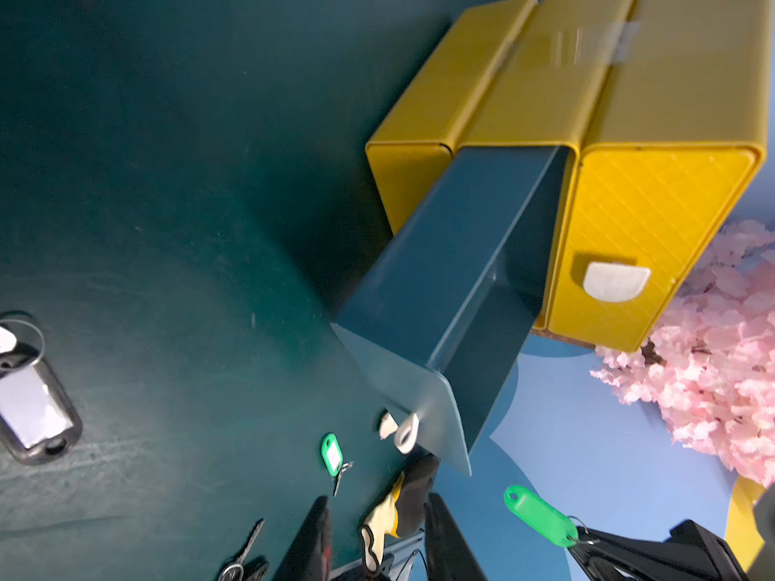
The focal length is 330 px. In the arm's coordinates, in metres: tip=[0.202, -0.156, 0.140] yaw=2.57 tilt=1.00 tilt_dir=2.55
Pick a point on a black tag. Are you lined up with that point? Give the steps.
Black tag: at (15, 394)
Where the gripper would land if lowered straight down: (154, 346)
Offset right in the picture ≈ -0.046 m
Offset up in the picture ≈ 0.007 m, ignoring height (the point only appears below the landing spot because of the viewpoint)
Picture right, in the arm's axes = (cos(yaw), sin(yaw)) = (cos(2.57), sin(2.57)) = (-0.841, 0.541)
Picture up, in the arm's axes = (-sin(yaw), cos(yaw)) = (-0.541, -0.841)
Move = offset right × picture right + offset up × picture up = -0.046 × (-0.841, 0.541) + 0.007 × (-0.541, -0.841) = (0.035, -0.031) m
New position = tip + move = (0.202, -0.156) + (0.035, -0.031) = (0.237, -0.187) m
Length of the move = √(0.035² + (-0.031)²) = 0.047 m
Lined up (within 0.02 m)? 0.047 ≥ 0.02, so no
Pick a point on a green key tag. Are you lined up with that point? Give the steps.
Green key tag: at (332, 454)
Where the gripper would land if lowered straight down: (154, 346)
Offset right in the picture ≈ 0.105 m
Offset up in the picture ≈ -0.176 m
Picture right, in the arm's axes = (cos(yaw), sin(yaw)) = (cos(2.57), sin(2.57)) = (-0.841, 0.541)
Picture up, in the arm's axes = (-sin(yaw), cos(yaw)) = (-0.541, -0.841)
Move = offset right × picture right + offset up × picture up = 0.105 × (-0.841, 0.541) + (-0.176) × (-0.541, -0.841) = (0.007, 0.205) m
New position = tip + move = (0.202, -0.156) + (0.007, 0.205) = (0.209, 0.049) m
Length of the move = √(0.007² + 0.205²) = 0.205 m
Lined up (within 0.02 m)? 0.205 ≥ 0.02, so no
